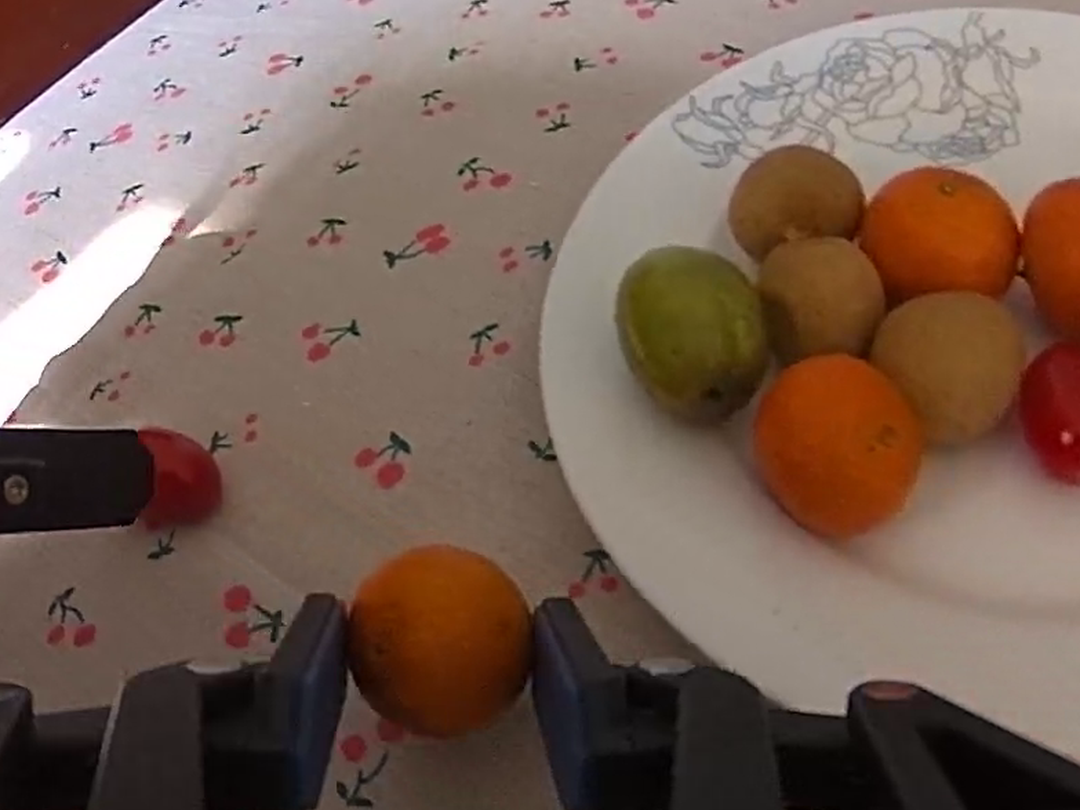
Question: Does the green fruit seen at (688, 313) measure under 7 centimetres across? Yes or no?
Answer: Yes.

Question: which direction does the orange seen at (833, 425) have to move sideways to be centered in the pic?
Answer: left

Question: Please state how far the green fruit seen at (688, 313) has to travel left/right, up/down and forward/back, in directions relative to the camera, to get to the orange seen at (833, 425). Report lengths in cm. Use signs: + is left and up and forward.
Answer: [-1.9, -1.9, -2.3]

